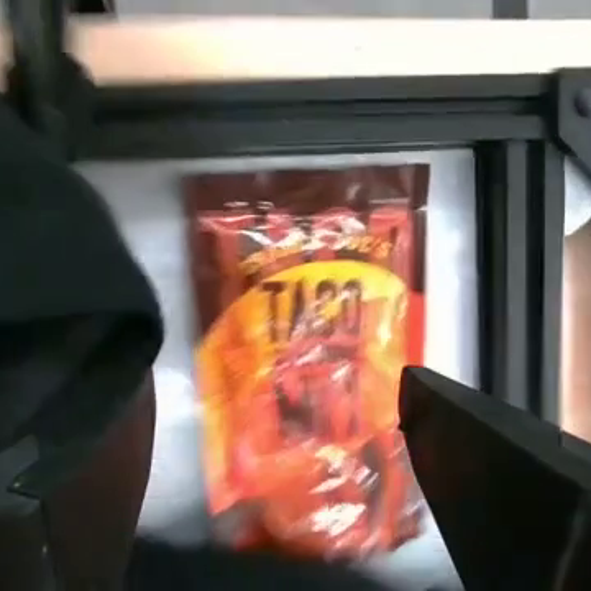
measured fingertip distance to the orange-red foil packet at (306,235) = 8 centimetres.
